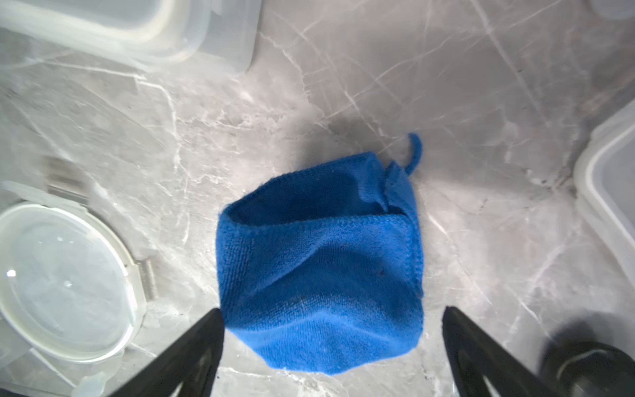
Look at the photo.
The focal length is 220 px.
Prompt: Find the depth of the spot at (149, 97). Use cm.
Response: Roughly 17.1 cm.

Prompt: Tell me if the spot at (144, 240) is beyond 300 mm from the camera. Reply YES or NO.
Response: NO.

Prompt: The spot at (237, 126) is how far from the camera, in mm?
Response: Roughly 169 mm.

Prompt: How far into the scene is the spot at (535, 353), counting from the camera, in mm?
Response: Roughly 185 mm.

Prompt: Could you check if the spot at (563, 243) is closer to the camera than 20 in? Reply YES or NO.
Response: YES.

